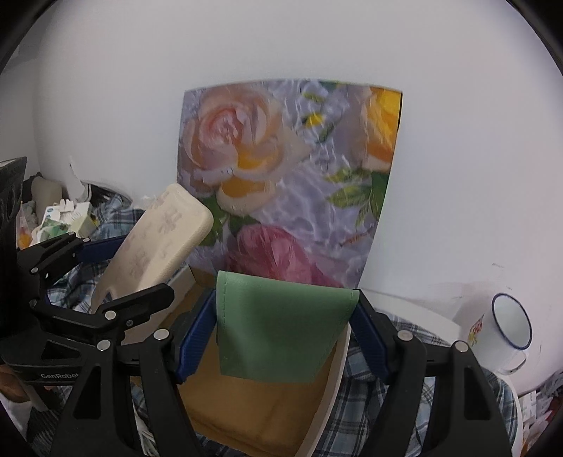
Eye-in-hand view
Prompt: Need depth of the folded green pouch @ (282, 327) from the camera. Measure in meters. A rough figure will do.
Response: ~0.10 m

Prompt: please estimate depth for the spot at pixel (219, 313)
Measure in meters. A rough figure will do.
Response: ~0.10 m

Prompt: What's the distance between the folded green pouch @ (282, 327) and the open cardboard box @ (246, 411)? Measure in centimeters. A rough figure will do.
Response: ~16 cm

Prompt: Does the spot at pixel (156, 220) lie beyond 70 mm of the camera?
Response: Yes

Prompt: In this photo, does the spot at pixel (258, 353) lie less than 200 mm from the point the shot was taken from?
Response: Yes

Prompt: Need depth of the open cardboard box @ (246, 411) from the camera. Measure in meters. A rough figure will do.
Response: ~0.17 m

